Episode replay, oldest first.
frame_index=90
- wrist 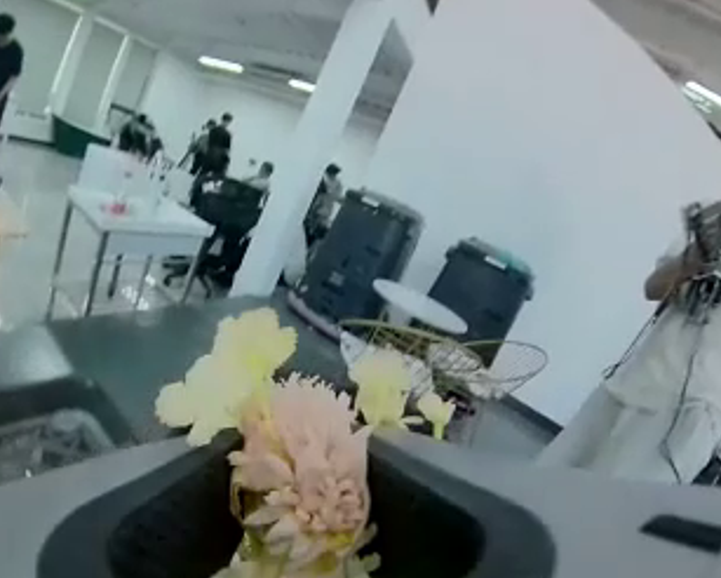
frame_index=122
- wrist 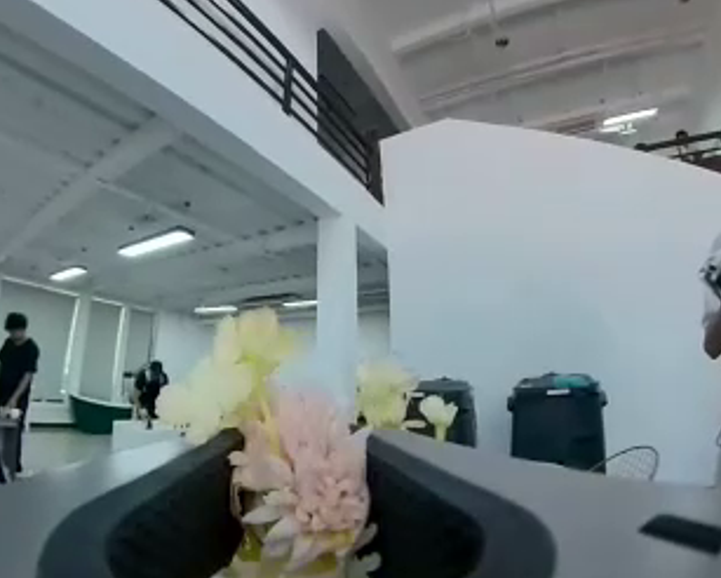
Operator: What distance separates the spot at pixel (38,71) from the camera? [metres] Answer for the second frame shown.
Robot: 1.23
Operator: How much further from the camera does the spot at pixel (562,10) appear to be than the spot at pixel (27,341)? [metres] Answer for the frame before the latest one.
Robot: 1.46
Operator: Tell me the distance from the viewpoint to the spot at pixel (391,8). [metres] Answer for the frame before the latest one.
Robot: 2.23
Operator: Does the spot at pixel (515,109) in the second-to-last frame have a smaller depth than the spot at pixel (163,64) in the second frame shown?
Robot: no
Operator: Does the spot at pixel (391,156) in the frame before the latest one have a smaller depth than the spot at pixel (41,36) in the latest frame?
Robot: no
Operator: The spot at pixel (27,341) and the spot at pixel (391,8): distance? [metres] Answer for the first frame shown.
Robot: 3.08
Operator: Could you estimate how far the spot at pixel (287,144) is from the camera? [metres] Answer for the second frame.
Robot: 2.21
